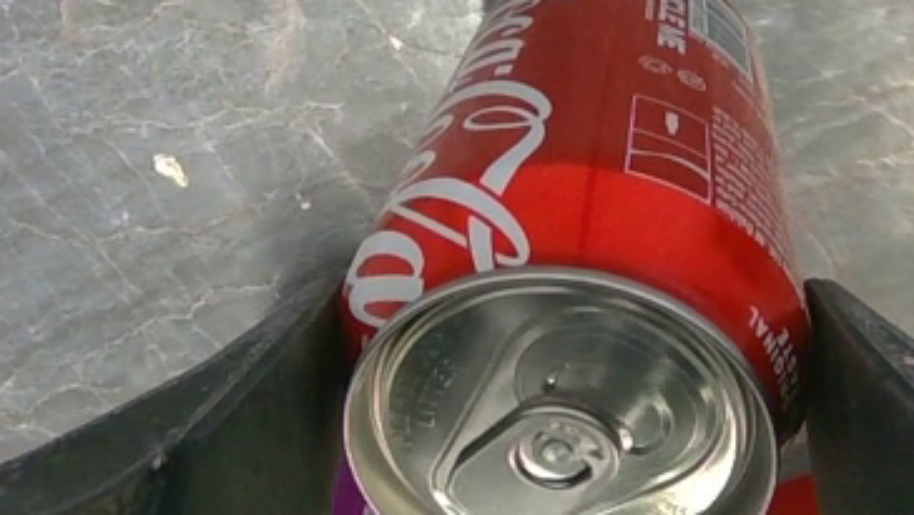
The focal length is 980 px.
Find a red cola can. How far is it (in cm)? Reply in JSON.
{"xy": [578, 300], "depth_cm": 11.3}
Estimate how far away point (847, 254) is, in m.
0.258
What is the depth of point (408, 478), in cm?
12.6
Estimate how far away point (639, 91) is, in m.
0.140
